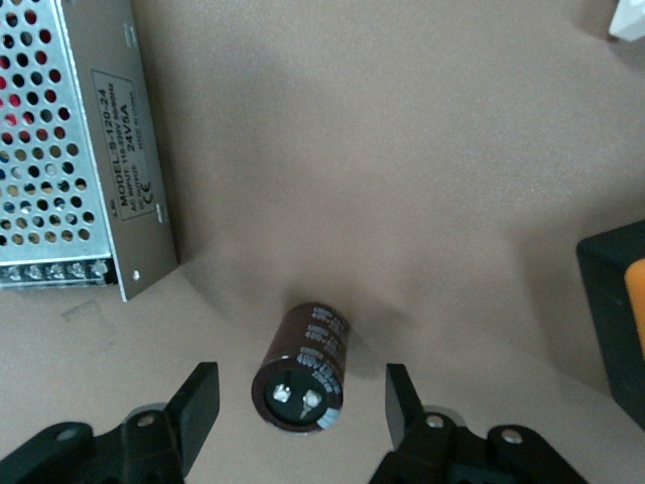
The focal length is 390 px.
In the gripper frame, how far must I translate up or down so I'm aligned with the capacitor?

Up 29 millimeters

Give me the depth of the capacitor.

120 millimeters

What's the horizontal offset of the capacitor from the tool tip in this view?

Right 3 millimeters

